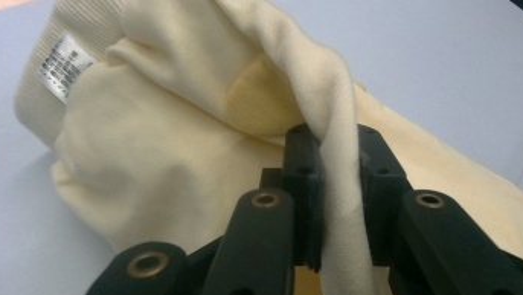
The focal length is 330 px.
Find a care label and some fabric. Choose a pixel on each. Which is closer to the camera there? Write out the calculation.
Care label: at (61, 64), depth ≈ 13.2 cm
Fabric: at (342, 200), depth ≈ 9.0 cm
Comparison: 9.0 < 13.2
Answer: fabric
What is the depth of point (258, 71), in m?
0.122
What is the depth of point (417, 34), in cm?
30.2
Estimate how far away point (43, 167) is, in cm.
15.8
